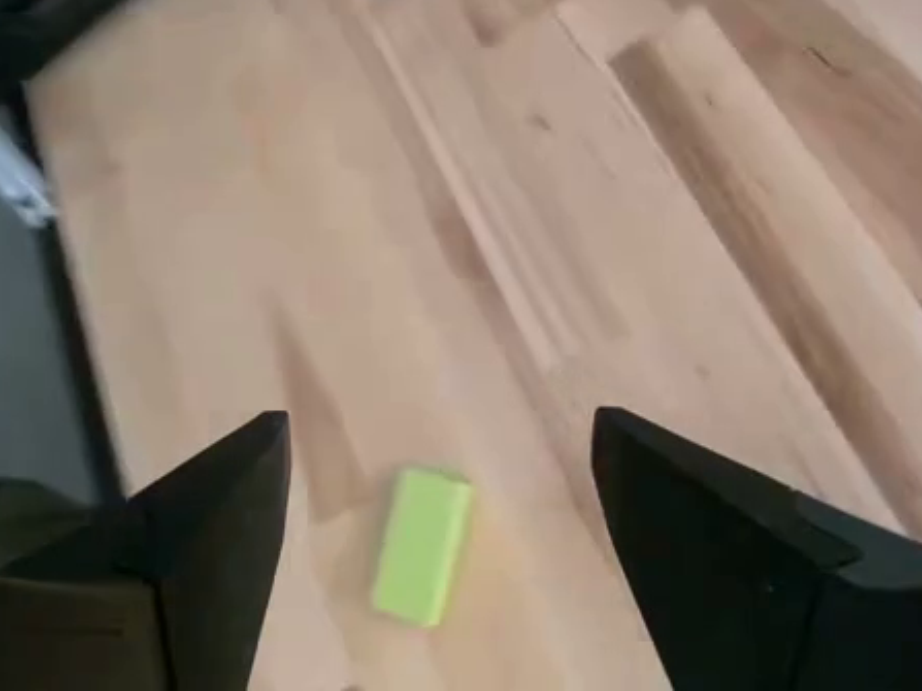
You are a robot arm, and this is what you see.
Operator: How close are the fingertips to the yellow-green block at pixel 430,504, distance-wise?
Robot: 18.2cm
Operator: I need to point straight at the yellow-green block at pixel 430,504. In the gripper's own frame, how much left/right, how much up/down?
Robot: 0.8cm to the right, 11.5cm down
